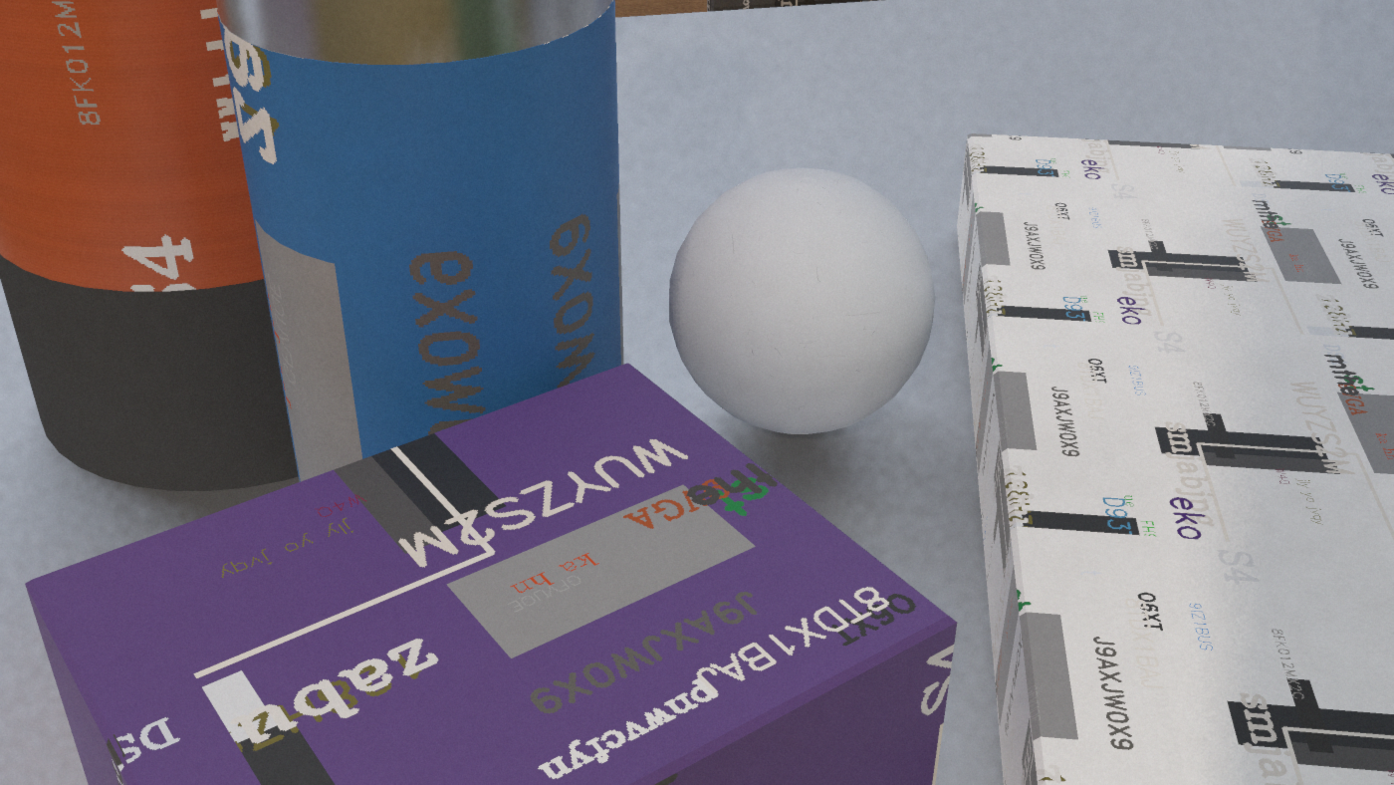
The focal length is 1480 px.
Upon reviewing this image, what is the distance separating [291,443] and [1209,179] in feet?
0.638

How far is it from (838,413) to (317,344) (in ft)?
0.313

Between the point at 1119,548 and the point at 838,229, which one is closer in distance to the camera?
the point at 1119,548

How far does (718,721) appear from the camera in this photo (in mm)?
150

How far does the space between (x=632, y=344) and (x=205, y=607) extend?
0.148 metres

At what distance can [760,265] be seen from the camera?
24.6 cm

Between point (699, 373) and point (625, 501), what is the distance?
0.270 ft

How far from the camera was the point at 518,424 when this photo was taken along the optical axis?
0.636 feet

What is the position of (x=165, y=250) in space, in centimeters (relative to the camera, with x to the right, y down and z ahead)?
(-8.4, -2.2, 23.3)

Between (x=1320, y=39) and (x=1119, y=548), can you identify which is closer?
(x=1119, y=548)

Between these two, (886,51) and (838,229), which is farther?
(886,51)

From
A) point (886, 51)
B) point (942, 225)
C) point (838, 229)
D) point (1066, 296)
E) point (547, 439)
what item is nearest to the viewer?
point (547, 439)

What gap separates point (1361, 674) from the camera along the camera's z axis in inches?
7.41

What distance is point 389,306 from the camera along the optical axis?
7.54 inches

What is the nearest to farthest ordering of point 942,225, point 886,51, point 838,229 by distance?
point 838,229 → point 942,225 → point 886,51

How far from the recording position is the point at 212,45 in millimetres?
219

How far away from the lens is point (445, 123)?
17.8 centimetres

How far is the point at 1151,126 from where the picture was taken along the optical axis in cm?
39.8

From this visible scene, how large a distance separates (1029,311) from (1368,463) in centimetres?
6.3

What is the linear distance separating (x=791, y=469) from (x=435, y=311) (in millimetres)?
93

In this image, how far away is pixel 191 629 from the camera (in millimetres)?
161

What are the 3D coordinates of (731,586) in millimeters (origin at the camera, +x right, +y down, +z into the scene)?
(4, 22, 167)

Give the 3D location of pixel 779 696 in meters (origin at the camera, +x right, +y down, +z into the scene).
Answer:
(0.008, 0.031, 0.153)
